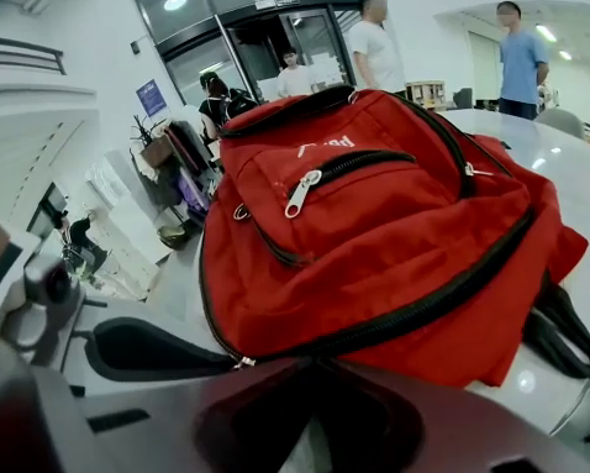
- Could you estimate how far the surface at 384,137 is from the camera?
- 192 mm.
- What's the camera's distance to the surface at 452,340?
- Estimated at 67 mm.
- For this image, determine the depth of the surface at 170,120.
- Close to 1982 mm.
- Measure the straight-line distance from the surface at 277,221 to the surface at 153,314.
- I get 123 mm.
